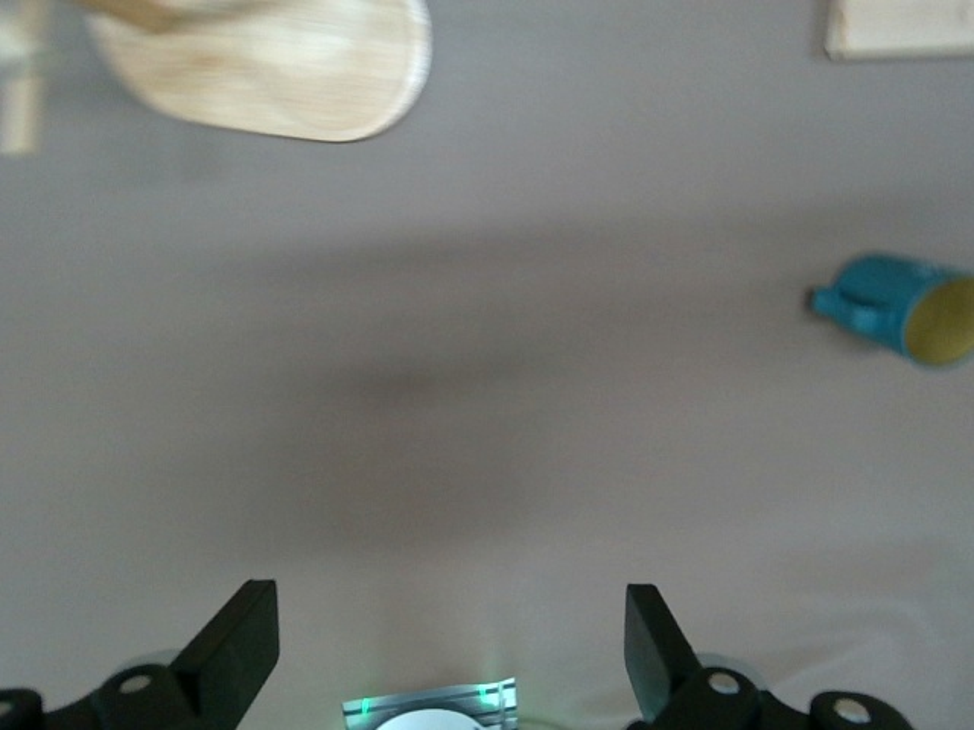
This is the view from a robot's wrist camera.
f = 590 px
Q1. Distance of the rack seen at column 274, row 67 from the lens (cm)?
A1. 41.6 centimeters.

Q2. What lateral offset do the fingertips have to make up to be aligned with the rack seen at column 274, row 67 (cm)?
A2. 14.4 centimeters left.

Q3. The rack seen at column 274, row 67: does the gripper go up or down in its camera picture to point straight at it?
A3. Up.

